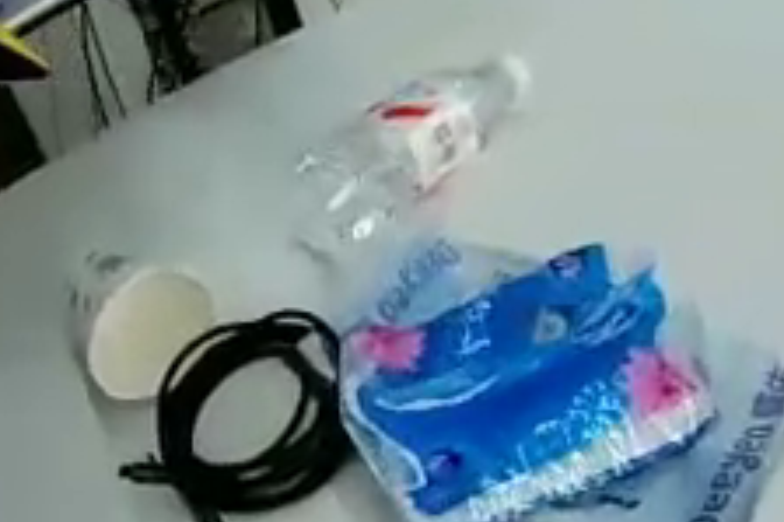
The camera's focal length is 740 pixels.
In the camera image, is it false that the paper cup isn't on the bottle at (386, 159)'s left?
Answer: yes
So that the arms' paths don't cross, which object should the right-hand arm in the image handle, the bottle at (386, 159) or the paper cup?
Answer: the bottle
